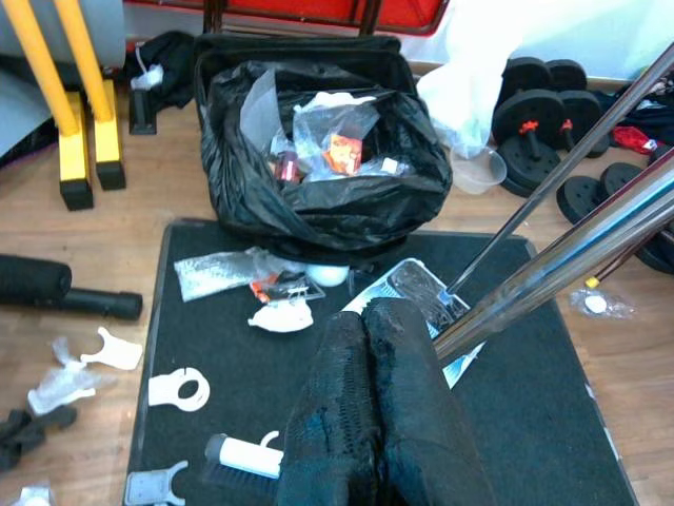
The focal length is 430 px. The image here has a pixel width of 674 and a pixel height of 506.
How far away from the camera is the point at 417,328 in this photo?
82mm

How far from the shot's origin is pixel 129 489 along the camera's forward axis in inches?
25.56

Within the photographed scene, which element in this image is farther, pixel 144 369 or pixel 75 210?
pixel 75 210

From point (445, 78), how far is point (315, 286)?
725mm

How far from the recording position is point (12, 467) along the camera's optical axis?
0.635m

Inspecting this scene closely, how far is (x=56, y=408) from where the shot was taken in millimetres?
684

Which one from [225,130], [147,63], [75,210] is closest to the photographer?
[225,130]

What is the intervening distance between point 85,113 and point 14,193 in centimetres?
25.2

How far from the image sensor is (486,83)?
116.6 centimetres

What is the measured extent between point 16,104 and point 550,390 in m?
1.267

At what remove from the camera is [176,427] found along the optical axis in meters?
0.719

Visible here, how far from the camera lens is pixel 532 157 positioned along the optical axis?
1.225m

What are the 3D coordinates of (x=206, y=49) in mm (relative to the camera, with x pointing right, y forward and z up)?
(-268, 837, 395)

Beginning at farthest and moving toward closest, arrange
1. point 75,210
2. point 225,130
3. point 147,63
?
point 147,63 → point 75,210 → point 225,130

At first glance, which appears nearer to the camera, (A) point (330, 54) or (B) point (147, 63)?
(A) point (330, 54)

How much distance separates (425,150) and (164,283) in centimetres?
59.9

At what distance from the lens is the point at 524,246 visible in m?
1.130

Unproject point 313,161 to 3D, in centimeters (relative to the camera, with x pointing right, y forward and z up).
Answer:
(-6.3, 90.1, 18.6)

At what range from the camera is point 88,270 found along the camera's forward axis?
33.07 inches

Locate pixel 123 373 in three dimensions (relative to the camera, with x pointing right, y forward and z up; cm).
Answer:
(-38.8, 75.0, -21.9)

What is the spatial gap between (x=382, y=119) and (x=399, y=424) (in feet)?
3.076

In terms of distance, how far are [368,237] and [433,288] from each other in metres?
0.175
